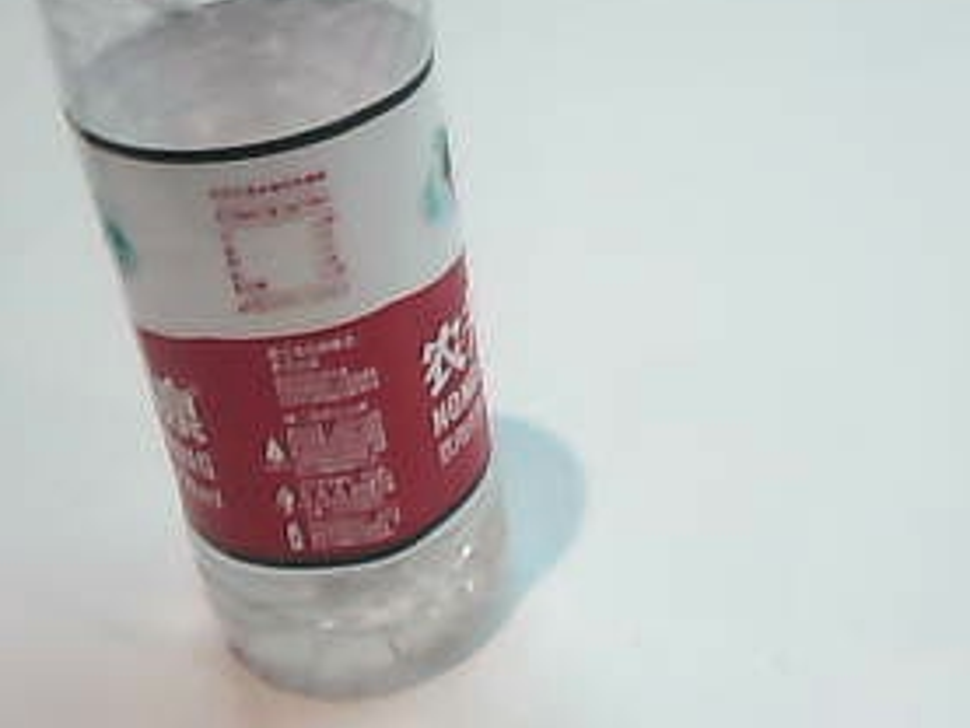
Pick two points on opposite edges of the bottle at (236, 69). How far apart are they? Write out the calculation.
Physical size ≈ 6.3 cm
Edges: (63, 107), (430, 28)
Apparent size = sqrt((430 - 63)^2 + (107 - 28)^2) = 375 px
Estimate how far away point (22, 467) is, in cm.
39.4
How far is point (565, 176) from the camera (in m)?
0.493
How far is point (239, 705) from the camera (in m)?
0.322
